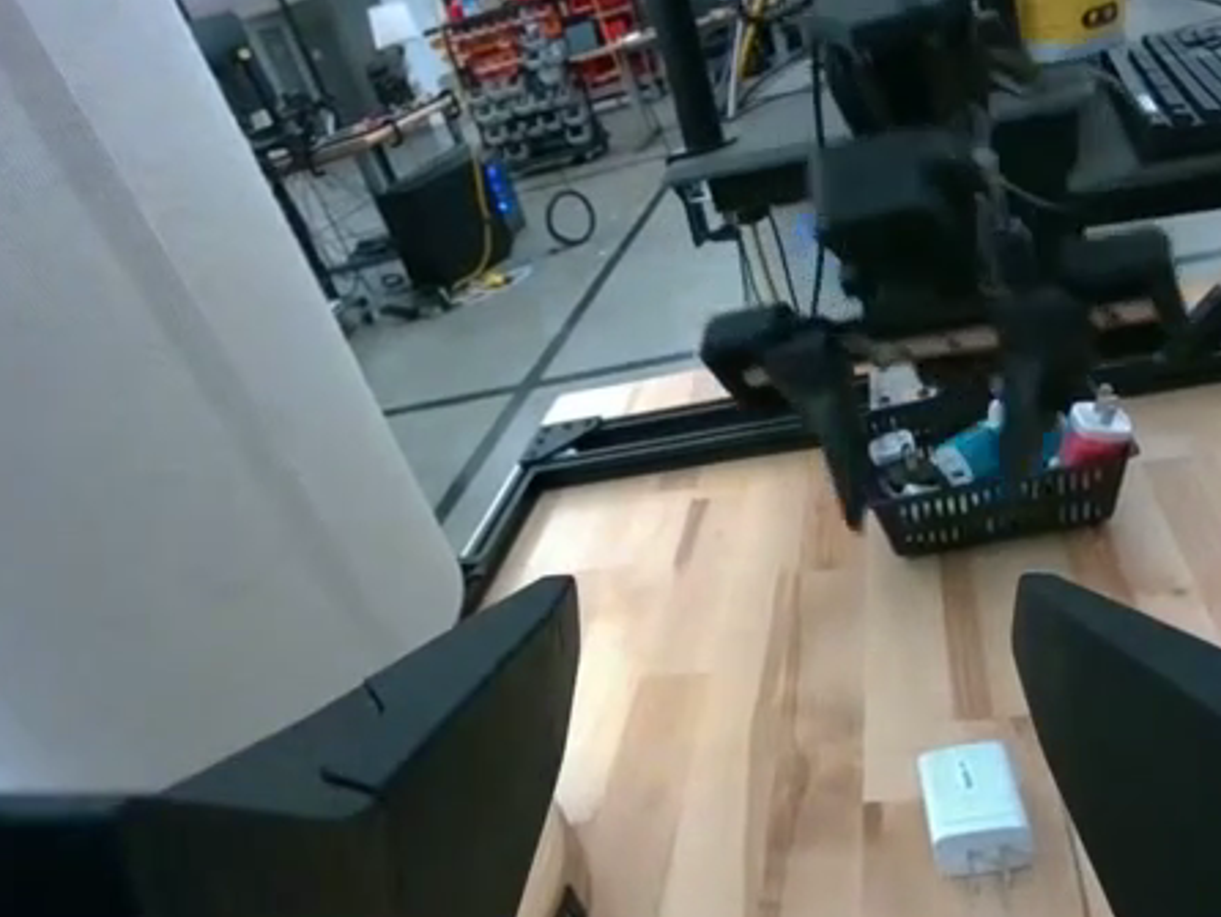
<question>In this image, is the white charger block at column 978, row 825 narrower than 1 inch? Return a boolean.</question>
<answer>False</answer>
